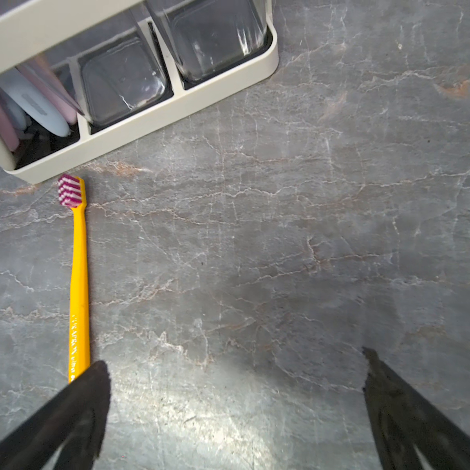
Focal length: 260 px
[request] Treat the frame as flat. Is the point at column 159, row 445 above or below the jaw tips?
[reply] below
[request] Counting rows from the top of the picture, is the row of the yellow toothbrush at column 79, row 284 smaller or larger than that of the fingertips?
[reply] smaller
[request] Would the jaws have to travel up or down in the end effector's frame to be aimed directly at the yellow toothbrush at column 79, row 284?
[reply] down
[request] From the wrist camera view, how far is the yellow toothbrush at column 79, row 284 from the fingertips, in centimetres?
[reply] 14.3
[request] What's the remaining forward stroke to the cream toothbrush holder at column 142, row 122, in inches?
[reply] 5.8
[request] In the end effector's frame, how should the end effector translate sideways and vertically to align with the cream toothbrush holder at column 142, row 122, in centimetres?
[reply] left by 7.2, then up by 6.6
